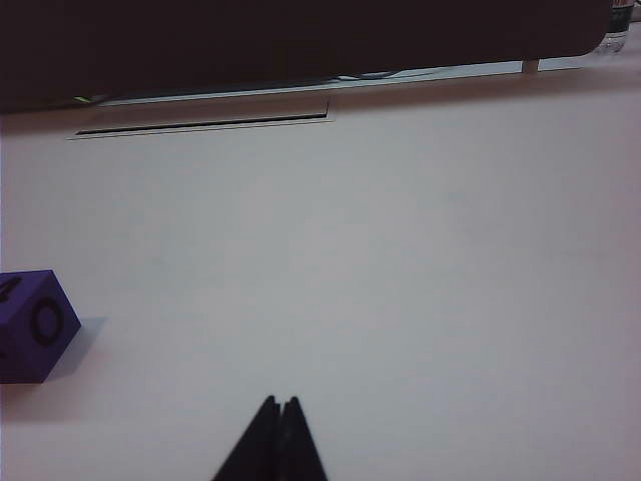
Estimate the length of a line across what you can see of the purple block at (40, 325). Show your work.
Physical size ~ 6.9 cm
Edges: (40, 271), (40, 383)
Apparent size = 383 - 271 = 112 px
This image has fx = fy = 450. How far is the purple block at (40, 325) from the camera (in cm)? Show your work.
Depth = focal length * physical size / apparent size = 450 * 6.9 / 112 = 27.7 cm
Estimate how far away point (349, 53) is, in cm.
71.2
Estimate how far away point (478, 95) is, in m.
0.653
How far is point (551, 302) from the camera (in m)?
0.298
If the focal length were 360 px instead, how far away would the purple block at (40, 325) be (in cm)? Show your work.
Depth = focal length * physical size / apparent size = 360 * 6.9 / 112 = 22.2 cm
